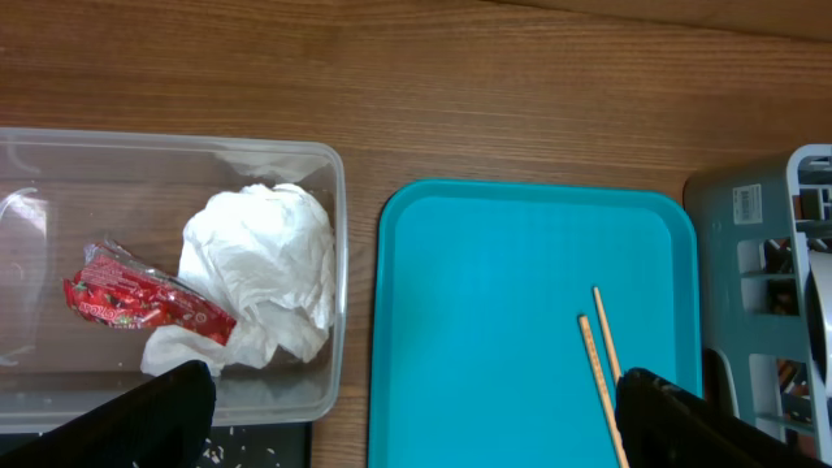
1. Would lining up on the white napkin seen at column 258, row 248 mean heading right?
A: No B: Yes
A: No
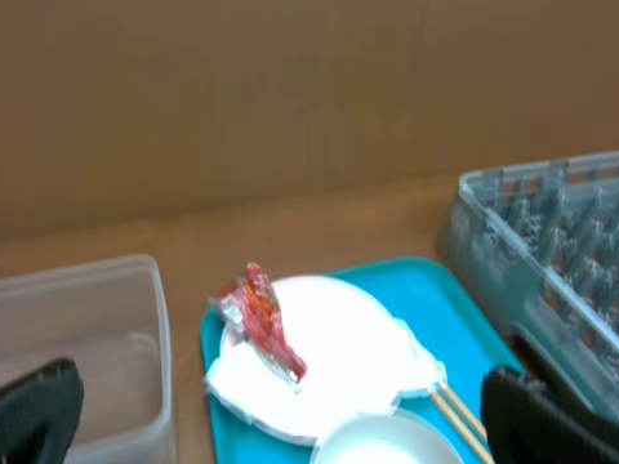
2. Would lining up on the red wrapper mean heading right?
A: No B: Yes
A: No
